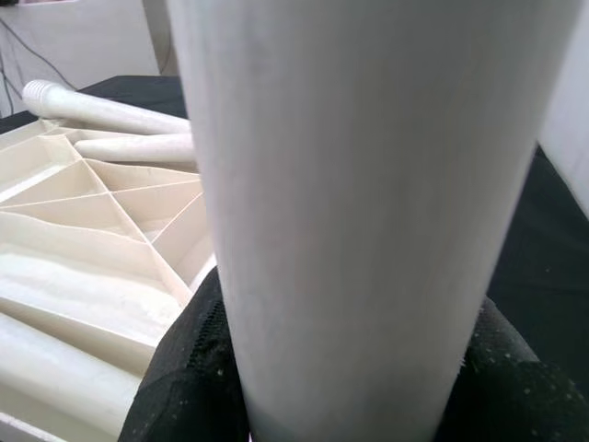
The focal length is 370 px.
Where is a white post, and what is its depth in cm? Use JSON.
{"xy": [364, 131], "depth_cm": 4.3}
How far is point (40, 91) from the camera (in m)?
0.455
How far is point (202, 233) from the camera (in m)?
0.298
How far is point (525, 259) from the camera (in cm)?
25.9
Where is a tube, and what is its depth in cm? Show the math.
Pixel: (46, 98)
Edges: (101, 127), (109, 100)
Apparent size = √((109 − 101)² + (127 − 100)²) = 28 px
Actual size ≈ 3.3 cm
Depth = focal length × actual size / apparent size = 370 × 3.3 / 28 = 43.6 cm
